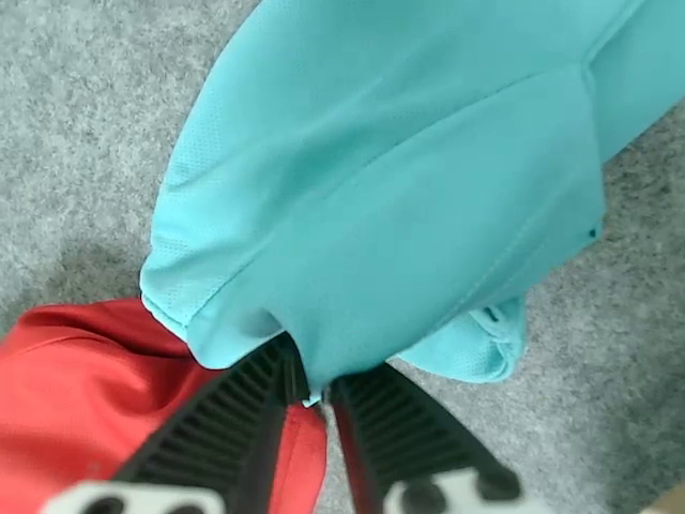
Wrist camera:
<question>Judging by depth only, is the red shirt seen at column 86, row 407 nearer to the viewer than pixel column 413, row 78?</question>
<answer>No.</answer>
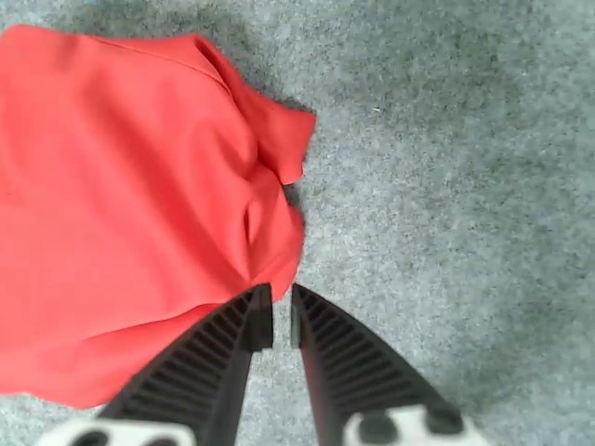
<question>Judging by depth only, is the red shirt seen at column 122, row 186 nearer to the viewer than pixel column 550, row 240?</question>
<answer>Yes.</answer>
